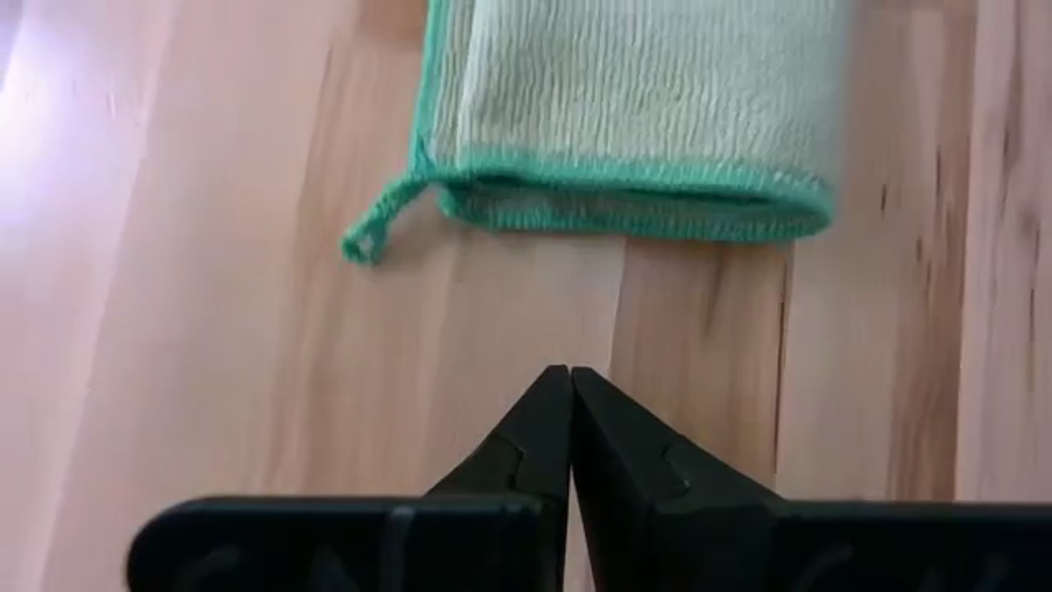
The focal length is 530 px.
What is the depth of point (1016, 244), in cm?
13.1
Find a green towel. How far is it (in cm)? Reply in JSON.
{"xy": [627, 115], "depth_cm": 11.1}
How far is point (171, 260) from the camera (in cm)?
13.3
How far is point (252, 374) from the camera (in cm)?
13.0
